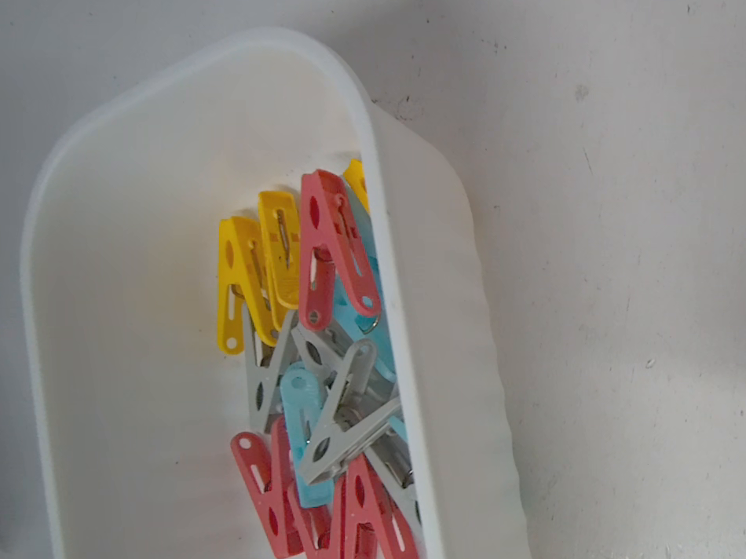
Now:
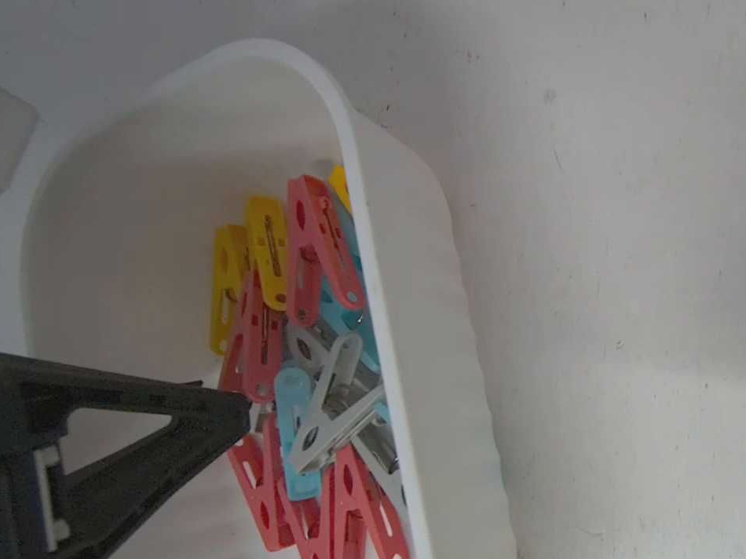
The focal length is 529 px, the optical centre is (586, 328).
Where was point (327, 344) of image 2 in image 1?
[339, 349]
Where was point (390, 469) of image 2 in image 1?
[404, 482]
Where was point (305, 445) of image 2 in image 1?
[317, 456]
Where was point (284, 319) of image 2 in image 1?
[294, 320]
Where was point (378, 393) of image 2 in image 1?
[394, 405]
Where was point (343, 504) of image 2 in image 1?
[354, 516]
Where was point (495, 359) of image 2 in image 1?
[515, 371]
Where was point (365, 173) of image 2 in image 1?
[385, 177]
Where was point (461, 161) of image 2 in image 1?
[484, 159]
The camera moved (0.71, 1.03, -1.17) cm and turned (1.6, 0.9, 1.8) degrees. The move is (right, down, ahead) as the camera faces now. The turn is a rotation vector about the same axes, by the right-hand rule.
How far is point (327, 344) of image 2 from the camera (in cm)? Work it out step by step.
Match in image 1: (339, 349)
Lens distortion: small
Corrected for the turn = (339, 349) rotated by (-1.6, -0.9, -1.8) degrees = (329, 372)
Parallax in y = 372 - 344 = 28 px
Pixels from centre = 372 - 328 = 44 px
Depth = (focal length * move down - pixels from centre * move ahead) / parallax = (529 * 1.03 - 44 * (-1.17)) / 28 = (544.87 - (-51.48)) / 28 = 596.35 / 28 = 21.3 cm
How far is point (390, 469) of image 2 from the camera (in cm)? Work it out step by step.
Match in image 1: (404, 482)
Lens distortion: small, but non-square pixels can throw off triangulation
Depth ≈ 20.8 cm
